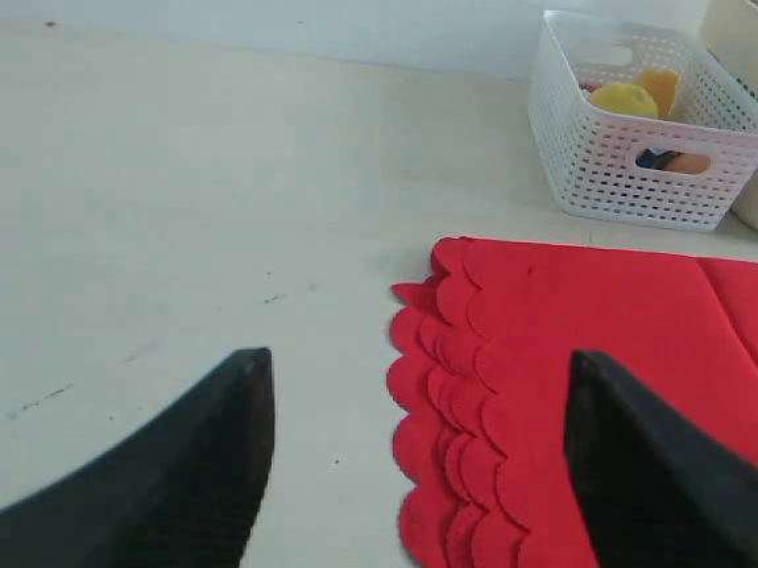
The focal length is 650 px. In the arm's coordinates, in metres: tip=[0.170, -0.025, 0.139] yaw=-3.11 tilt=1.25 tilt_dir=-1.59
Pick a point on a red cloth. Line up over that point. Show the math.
Red cloth: at (736, 340)
Spot straight below the gripper: below the picture
Gap right in the picture ≈ 0.217 m
Gap up in the picture ≈ 0.186 m
Picture right, in the arm's axes = (cos(yaw), sin(yaw)) = (cos(-3.11), sin(-3.11)) = (-1.000, -0.032)
Picture up, in the arm's axes = (-sin(yaw), cos(yaw)) = (0.032, -1.000)
Move = gap right × picture right + gap up × picture up = 0.217 × (-1.000, -0.032) + 0.186 × (0.032, -1.000) = (-0.211, -0.193) m
Goal = tip + move = (0.170, -0.025) + (-0.211, -0.193) = (-0.041, -0.218) m
Distance to move = √((-0.211)² + (-0.193)²) = 0.286 m
Lined up already (within 0.02 m)? 0.286 ≥ 0.02, so no
